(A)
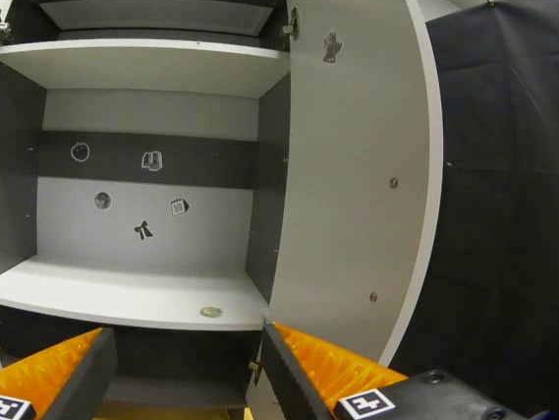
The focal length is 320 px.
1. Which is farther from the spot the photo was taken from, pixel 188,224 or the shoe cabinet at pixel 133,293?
Of the pair pixel 188,224 and the shoe cabinet at pixel 133,293, the one farther out is pixel 188,224.
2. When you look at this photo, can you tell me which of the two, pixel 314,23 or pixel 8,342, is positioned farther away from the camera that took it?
Ranking pixel 314,23 and pixel 8,342 by depth, the farther comes out as pixel 8,342.
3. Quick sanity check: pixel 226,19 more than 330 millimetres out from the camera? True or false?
true
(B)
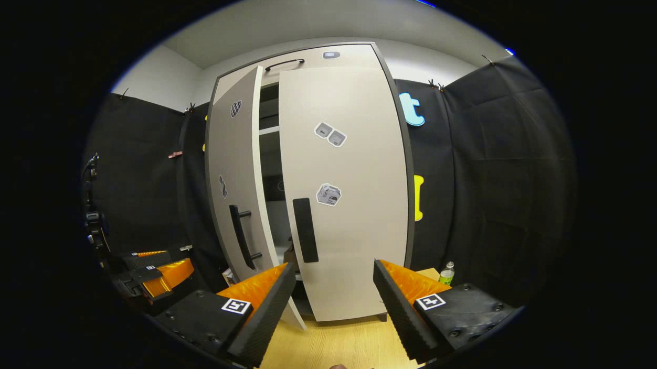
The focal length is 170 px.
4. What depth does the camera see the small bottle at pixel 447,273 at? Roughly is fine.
The small bottle at pixel 447,273 is at a depth of 479 millimetres.
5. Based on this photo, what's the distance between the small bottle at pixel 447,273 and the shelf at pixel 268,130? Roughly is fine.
Measured in 3D, the distance from the small bottle at pixel 447,273 to the shelf at pixel 268,130 is 875 millimetres.
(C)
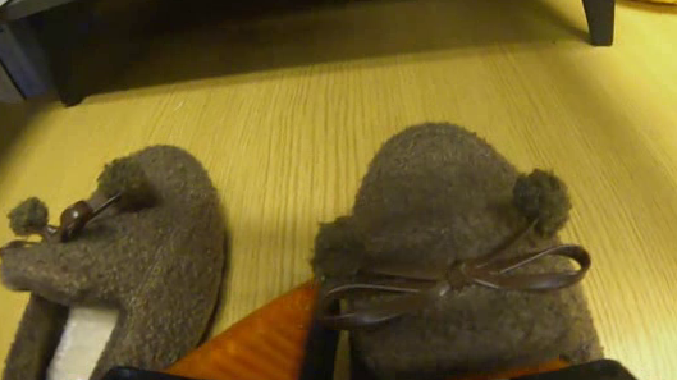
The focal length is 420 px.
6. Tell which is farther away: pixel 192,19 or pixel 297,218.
For pixel 192,19 versus pixel 297,218, the deeper object is pixel 192,19.
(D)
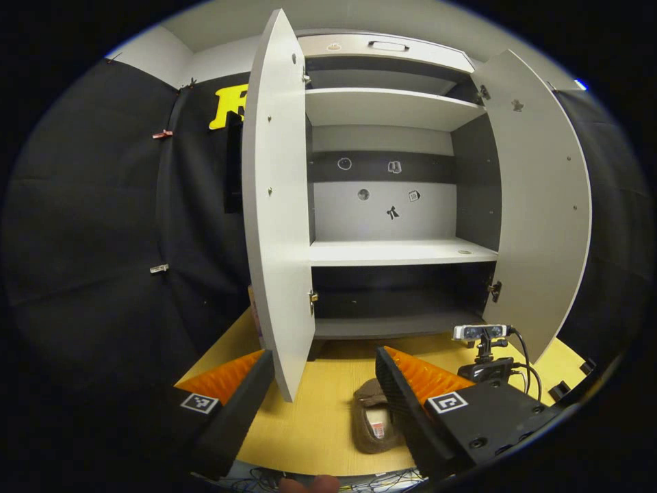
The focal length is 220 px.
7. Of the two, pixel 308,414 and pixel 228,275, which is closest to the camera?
Of pixel 308,414 and pixel 228,275, the camera is closer to pixel 308,414.
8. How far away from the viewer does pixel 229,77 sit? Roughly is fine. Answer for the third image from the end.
Relative to the camera, pixel 229,77 sits at a depth of 330 millimetres.
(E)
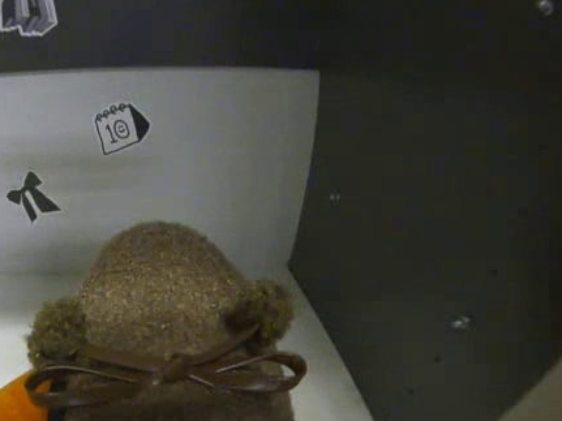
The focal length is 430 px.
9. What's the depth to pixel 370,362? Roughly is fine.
Looking through the camera, pixel 370,362 is about 273 millimetres away.
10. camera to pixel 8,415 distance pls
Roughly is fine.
Judging by eye, pixel 8,415 is 81 millimetres from the camera.
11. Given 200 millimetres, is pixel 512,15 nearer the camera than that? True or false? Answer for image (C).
false
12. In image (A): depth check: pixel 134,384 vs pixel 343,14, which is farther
Out of pixel 134,384 and pixel 343,14, the one further from the camera is pixel 134,384.
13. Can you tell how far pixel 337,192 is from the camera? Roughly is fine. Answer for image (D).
The camera is separated from pixel 337,192 by 690 millimetres.
